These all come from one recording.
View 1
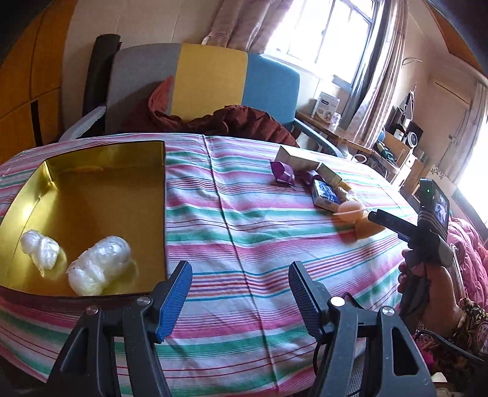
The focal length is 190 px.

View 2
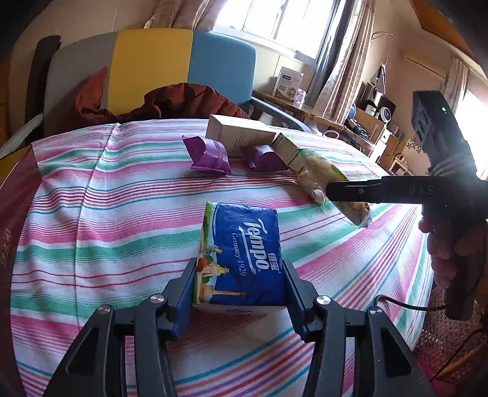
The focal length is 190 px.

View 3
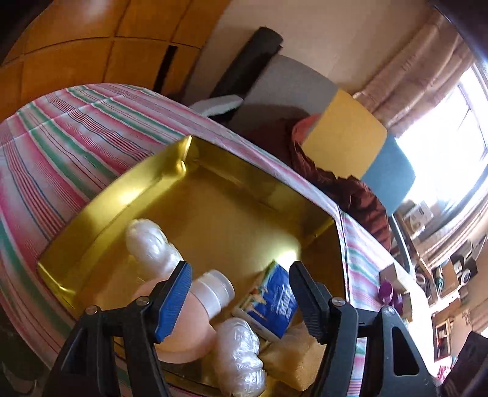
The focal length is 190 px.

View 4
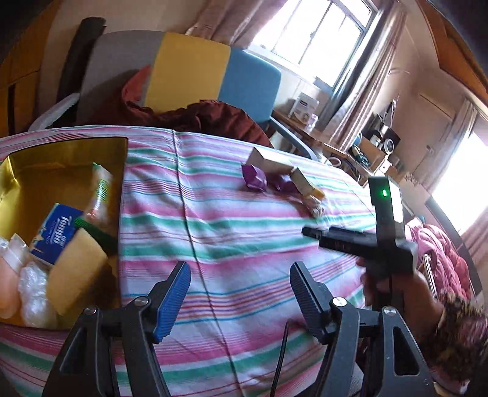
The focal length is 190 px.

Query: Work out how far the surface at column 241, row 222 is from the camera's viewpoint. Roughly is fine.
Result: about 28 centimeters
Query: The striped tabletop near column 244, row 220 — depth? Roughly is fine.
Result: about 28 centimeters
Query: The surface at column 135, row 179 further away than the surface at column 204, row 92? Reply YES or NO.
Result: NO
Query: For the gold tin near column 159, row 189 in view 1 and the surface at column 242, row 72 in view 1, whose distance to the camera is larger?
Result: the surface at column 242, row 72 in view 1
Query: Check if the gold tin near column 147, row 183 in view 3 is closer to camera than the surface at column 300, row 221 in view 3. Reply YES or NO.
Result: YES
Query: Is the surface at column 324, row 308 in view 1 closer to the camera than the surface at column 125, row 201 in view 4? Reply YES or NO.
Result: YES
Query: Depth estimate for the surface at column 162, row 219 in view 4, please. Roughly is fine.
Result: about 23 centimeters
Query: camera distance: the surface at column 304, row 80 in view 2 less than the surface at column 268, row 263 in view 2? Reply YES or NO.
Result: NO
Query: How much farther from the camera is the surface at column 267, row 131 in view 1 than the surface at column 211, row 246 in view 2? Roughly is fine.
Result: 57 centimeters
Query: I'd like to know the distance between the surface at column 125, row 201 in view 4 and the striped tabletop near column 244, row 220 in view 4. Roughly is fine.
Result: about 18 centimeters
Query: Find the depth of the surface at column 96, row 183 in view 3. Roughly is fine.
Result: about 19 centimeters
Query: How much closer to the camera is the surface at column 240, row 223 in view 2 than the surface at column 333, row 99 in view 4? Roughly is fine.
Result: 129 centimeters
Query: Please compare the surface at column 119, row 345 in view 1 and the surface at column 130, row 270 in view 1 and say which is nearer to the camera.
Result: the surface at column 119, row 345 in view 1
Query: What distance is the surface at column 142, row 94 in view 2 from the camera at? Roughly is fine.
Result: about 63 centimeters
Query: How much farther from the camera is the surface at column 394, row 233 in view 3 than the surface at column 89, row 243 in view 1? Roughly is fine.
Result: 65 centimeters
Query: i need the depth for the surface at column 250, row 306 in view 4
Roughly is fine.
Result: about 19 centimeters
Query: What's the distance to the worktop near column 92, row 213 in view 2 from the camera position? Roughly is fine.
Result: about 13 centimeters
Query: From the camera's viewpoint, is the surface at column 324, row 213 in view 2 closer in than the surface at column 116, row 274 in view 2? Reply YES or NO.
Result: NO
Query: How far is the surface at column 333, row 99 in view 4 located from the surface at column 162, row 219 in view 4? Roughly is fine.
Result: about 191 centimeters
